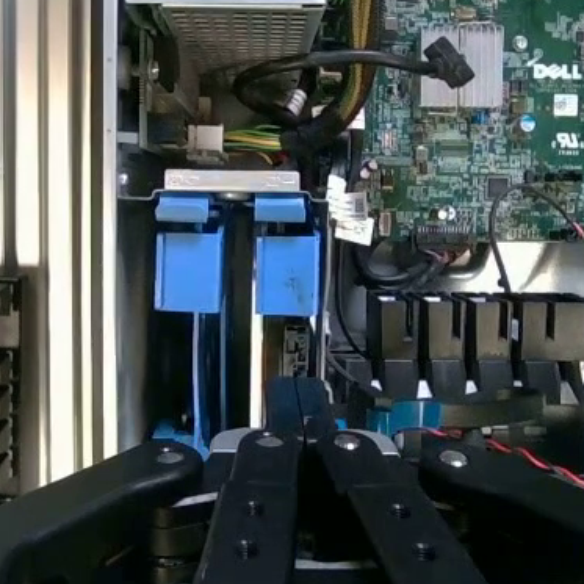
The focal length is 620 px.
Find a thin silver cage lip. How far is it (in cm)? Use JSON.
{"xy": [232, 179], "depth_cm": 20.3}
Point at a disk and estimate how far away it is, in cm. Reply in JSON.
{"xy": [190, 268], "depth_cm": 20.5}
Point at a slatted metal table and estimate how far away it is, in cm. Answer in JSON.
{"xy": [44, 77], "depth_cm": 36.1}
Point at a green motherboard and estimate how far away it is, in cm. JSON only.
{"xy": [529, 46], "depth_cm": 33.6}
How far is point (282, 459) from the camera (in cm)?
10.3
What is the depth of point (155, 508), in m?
0.10
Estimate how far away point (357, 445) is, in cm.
11.1
